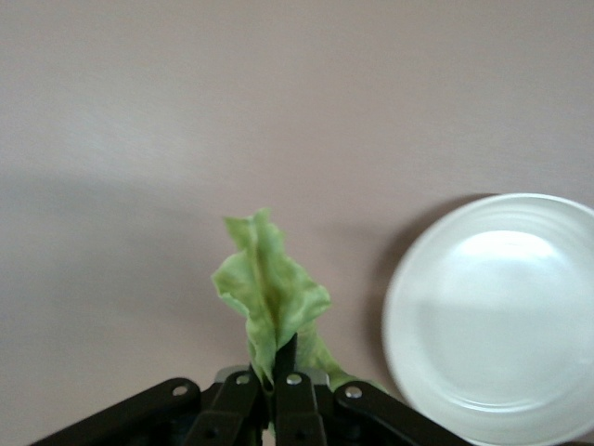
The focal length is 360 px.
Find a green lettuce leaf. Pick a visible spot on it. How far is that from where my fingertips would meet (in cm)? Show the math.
Where the fingertips would meet: pixel (277, 363), depth ≈ 16.4 cm
Green lettuce leaf: pixel (268, 296), depth ≈ 13.6 cm
Ahead = object depth − fingertip depth = 13.6 − 16.4 = -2.8 cm
Right of the fingertips ≈ -0.1 cm
Down from the fingertips ≈ -3.6 cm
Straight-line distance = √(ahead² + right² + down²) = √((-2.8)² + (-0.1)² + (-3.6)²) = 4.6 cm
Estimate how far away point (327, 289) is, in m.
0.289
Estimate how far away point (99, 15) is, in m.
0.275
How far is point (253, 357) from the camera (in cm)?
12.8
